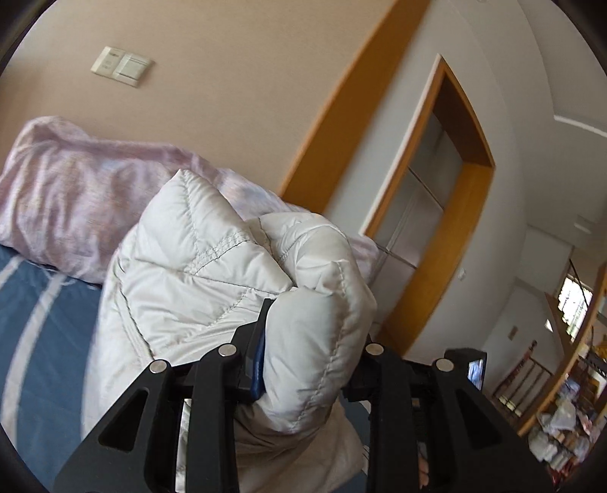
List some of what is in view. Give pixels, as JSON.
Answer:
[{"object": "wall switch", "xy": [121, 66]}, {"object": "white quilted puffer jacket", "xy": [197, 272]}]

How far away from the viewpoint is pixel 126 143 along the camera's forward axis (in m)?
0.364

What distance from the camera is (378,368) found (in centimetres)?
7.1

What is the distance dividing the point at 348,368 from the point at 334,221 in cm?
70.2

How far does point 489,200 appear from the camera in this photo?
1254 millimetres

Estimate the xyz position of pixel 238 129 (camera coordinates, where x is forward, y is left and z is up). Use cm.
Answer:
(54.4, 17.0, 30.9)

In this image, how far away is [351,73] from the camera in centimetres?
59.3

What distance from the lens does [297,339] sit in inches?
2.83

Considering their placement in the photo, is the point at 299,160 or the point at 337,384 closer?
the point at 337,384

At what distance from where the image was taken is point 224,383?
6.3 centimetres

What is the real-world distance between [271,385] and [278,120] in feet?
2.130

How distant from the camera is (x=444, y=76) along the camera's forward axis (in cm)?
70.3

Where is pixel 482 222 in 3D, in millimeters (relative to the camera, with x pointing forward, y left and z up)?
(1292, -1265, 174)

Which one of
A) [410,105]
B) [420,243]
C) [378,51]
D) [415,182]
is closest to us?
[378,51]

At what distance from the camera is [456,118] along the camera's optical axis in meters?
0.952

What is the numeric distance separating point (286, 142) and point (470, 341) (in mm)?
2847

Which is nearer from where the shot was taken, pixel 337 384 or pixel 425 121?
pixel 337 384

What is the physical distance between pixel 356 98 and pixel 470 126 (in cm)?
85.0
